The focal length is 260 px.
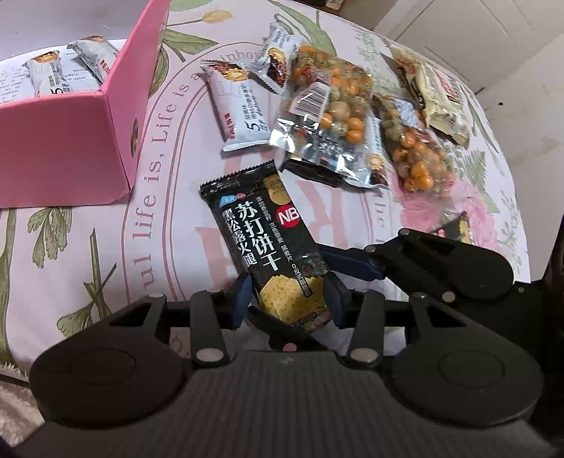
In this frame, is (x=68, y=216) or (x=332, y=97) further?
(x=332, y=97)

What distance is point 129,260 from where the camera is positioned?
0.15m

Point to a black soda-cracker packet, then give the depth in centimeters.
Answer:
(268, 243), 17.0 centimeters

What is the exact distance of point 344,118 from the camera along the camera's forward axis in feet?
0.74

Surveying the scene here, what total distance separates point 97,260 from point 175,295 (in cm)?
6.0

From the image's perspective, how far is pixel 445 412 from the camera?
35mm

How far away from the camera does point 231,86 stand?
200mm

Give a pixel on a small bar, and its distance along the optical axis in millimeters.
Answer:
[275,60], 232 millimeters

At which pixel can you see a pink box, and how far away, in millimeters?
(88, 141), 91 millimeters

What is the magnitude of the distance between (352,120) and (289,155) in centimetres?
7.2

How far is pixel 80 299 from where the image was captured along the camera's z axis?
12.9 cm

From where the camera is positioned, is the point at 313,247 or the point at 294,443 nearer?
the point at 294,443

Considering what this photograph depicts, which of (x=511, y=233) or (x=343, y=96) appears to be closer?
(x=343, y=96)

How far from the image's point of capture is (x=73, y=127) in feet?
0.26

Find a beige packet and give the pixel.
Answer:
(441,95)

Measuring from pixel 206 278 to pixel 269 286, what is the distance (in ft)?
0.14

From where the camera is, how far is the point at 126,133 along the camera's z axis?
0.12 m

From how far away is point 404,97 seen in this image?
33.5cm

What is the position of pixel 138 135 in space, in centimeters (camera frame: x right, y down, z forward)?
(-10.1, -5.6, 15.3)

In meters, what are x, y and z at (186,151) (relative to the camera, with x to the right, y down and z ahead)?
(-0.078, -0.052, 0.193)

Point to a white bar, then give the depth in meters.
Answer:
(241, 113), 0.197 meters

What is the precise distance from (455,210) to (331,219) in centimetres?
19.2
